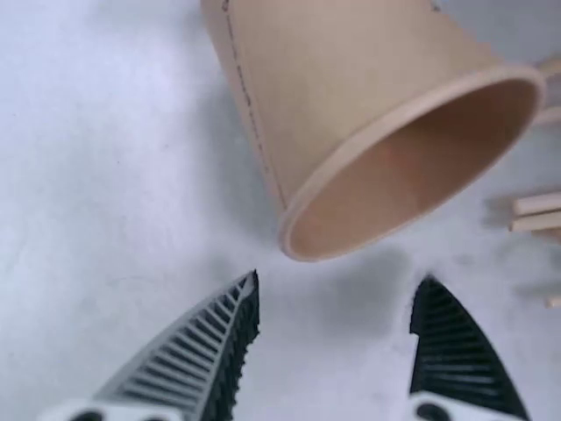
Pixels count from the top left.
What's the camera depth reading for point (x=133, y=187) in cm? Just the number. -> 16.5
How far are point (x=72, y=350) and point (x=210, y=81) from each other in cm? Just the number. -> 12.4
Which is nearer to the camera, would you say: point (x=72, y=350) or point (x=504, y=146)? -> point (x=504, y=146)
